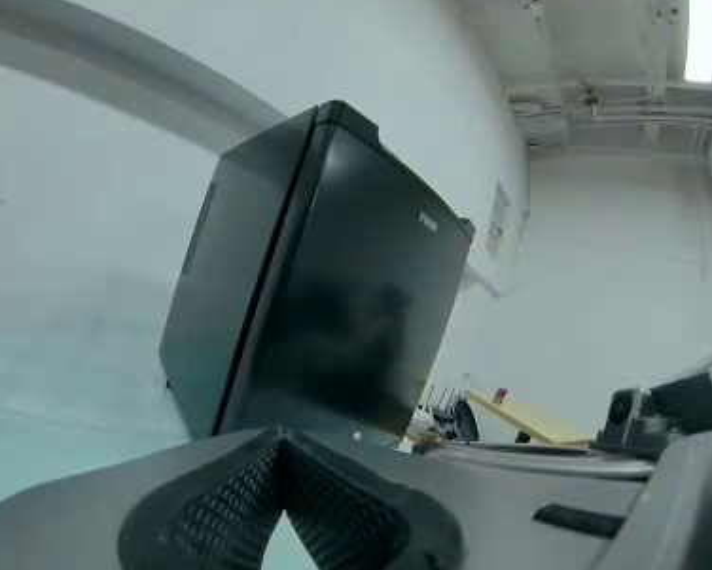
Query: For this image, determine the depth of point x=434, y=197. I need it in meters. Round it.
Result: 0.43
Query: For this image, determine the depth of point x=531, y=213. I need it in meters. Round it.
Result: 2.71
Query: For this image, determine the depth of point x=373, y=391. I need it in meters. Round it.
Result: 0.43
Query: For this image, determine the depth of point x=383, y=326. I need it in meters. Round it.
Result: 0.40
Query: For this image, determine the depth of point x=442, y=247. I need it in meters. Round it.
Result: 0.47
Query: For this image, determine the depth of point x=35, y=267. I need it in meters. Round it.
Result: 0.44
